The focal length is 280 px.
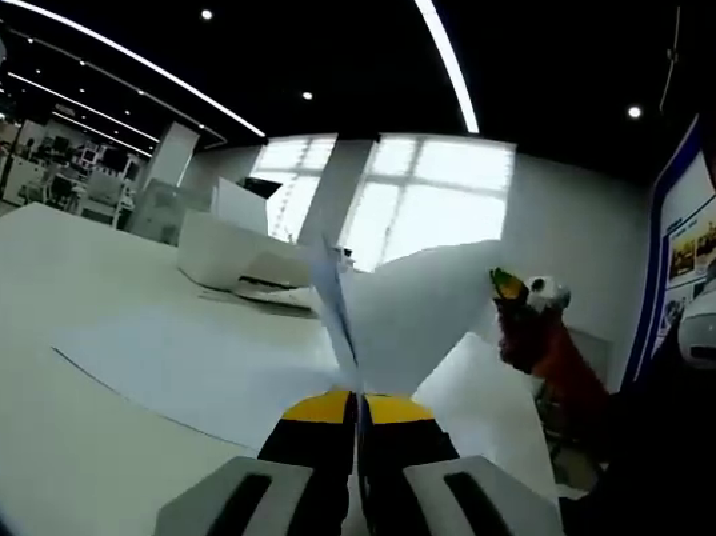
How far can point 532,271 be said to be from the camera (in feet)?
7.401

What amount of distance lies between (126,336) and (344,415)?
244 millimetres

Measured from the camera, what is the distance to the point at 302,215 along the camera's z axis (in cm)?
364.9

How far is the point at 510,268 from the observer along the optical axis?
237.1 centimetres

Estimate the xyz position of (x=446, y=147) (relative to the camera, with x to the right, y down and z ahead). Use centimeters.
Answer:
(102.9, -139.3, 294.0)

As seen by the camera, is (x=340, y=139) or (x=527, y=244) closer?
(x=527, y=244)

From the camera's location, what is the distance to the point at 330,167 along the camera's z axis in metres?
3.596

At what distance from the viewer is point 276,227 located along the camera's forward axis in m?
3.825

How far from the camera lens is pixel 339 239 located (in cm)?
326.9

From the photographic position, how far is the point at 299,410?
3.59 inches

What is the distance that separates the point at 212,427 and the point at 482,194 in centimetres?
298.1

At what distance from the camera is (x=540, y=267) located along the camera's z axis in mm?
2221

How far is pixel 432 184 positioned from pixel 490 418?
2.902 metres

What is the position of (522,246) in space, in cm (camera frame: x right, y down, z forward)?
(156.5, -20.2, 235.0)

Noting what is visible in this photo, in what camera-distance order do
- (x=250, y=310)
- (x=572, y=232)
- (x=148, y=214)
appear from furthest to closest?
(x=572, y=232) > (x=148, y=214) > (x=250, y=310)

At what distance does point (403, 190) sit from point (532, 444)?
306.1 cm

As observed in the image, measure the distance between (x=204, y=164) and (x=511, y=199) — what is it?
6.065 meters

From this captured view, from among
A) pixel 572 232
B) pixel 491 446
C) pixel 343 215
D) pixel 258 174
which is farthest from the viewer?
pixel 258 174

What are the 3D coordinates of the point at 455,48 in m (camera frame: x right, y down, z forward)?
(0.725, -1.595, 1.496)

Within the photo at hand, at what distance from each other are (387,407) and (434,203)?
2.998 m

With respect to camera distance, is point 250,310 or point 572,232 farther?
point 572,232

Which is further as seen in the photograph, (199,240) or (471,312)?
(199,240)

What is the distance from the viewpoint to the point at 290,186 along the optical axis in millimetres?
3899
